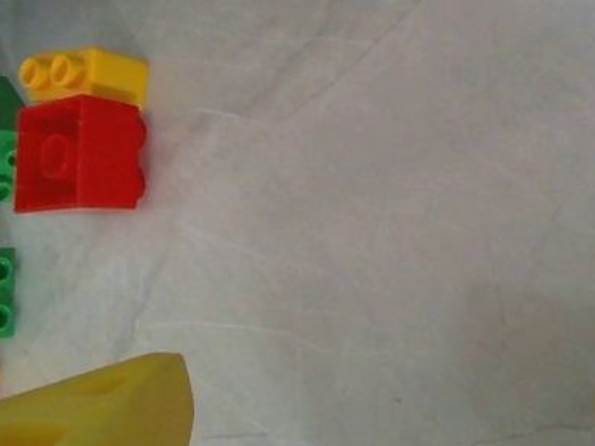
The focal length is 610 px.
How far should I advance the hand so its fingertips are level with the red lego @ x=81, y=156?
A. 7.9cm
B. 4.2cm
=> A.
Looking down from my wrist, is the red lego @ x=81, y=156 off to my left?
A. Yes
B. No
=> A.
